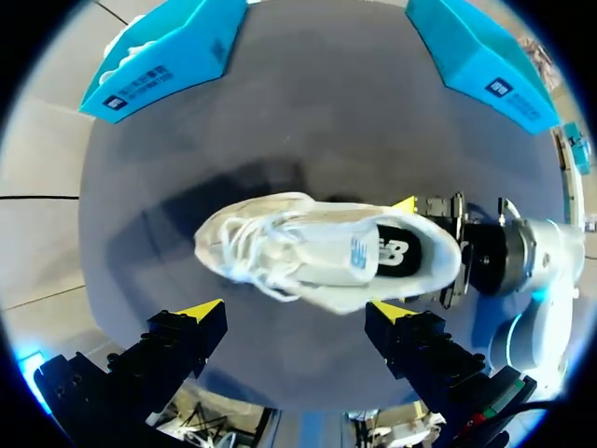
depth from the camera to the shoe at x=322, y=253 16.4 centimetres
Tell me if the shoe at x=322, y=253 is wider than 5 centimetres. Yes
